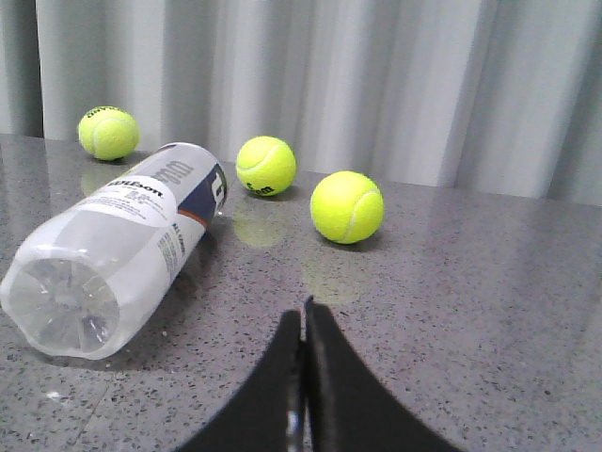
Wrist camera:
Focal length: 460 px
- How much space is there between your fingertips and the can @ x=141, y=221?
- 7 in
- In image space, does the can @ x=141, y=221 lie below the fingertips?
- no
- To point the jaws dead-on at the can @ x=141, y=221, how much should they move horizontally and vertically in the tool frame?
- 4 in left, 1 in down
